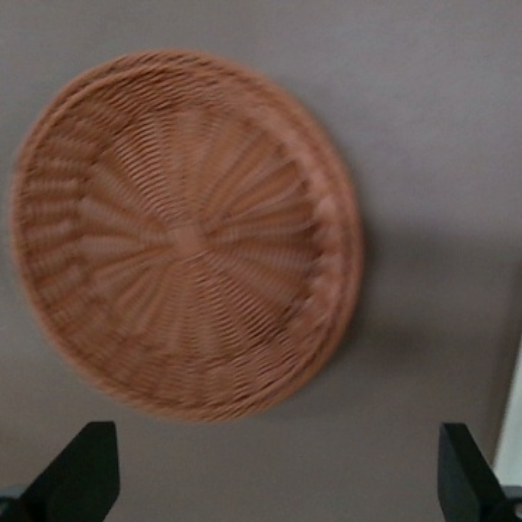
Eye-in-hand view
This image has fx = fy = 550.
> Relative to my gripper, is the round reddish-brown basket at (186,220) on the left or the right?
Options: right | left
left
> Distance the end effector must still advance to draw level with the round reddish-brown basket?
Options: 310 mm | 181 mm | 532 mm
310 mm
> Vertical offset of the round reddish-brown basket w.r.t. gripper axis, end-effector frame.
Options: 31 mm down | 31 mm up
31 mm up
